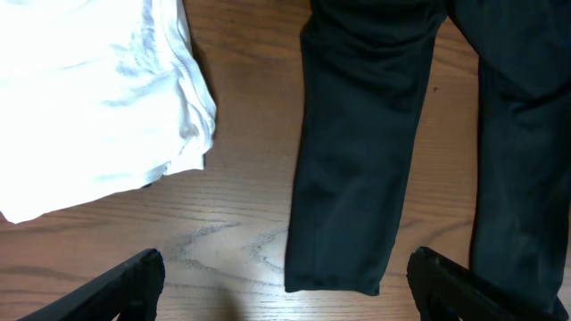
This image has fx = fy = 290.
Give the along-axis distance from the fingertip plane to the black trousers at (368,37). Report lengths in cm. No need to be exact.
28
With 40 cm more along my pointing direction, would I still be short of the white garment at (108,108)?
no
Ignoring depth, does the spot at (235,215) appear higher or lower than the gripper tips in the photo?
higher
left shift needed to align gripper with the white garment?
yes
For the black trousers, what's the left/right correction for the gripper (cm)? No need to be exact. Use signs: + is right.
+9
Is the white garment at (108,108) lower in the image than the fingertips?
no
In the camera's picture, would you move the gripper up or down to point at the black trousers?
up
